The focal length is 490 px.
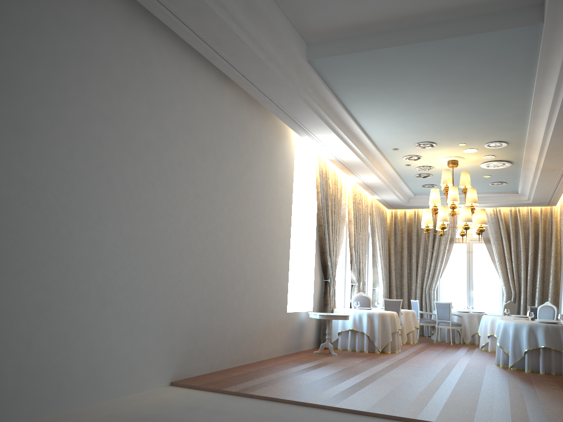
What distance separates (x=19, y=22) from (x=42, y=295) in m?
2.32

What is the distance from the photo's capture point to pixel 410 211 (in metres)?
16.3

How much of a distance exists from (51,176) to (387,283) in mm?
12956

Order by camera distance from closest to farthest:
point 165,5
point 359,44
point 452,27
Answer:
point 165,5
point 452,27
point 359,44

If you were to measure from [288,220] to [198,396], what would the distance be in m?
4.42

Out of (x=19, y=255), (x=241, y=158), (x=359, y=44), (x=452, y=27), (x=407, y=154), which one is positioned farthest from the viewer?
(x=407, y=154)

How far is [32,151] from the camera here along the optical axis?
417 centimetres

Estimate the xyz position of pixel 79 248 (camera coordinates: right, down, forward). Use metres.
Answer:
(-1.91, 0.35, 4.61)

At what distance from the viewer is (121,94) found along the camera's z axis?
5173mm

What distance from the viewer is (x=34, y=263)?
4.17 meters

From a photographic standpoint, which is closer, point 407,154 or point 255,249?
point 255,249

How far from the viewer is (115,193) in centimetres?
506

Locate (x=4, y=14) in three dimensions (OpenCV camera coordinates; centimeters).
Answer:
(-225, -159, 395)

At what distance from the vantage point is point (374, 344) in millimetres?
10024

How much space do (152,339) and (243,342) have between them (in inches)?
86.8

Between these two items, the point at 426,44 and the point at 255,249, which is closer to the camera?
the point at 426,44

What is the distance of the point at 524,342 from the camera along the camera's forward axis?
8482 mm

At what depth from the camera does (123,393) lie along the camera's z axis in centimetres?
512

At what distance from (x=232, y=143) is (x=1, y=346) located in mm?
4303

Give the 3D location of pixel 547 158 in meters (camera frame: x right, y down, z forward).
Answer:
(5.34, -1.06, 9.80)

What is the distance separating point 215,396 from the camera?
535cm

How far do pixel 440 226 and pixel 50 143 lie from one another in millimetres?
8171

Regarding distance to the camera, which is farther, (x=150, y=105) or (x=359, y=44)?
(x=359, y=44)
